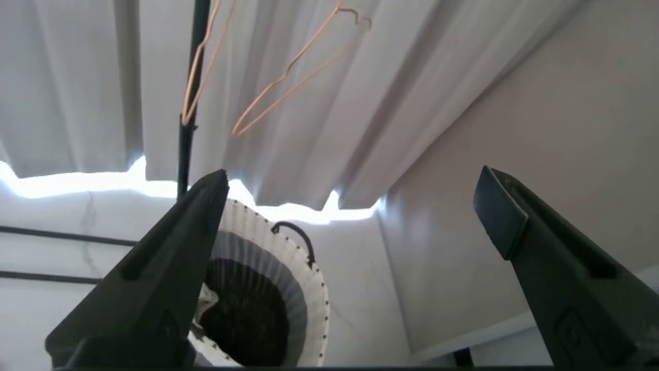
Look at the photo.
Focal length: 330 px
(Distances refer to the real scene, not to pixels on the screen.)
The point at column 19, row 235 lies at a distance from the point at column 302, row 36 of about 108 centimetres.
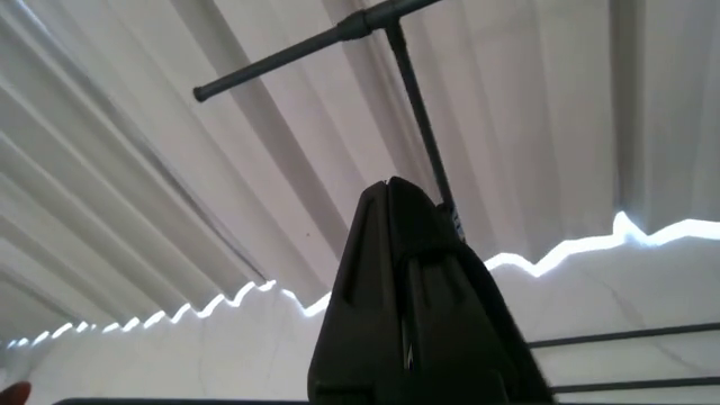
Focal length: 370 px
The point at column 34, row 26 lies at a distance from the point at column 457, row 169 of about 129 centimetres.
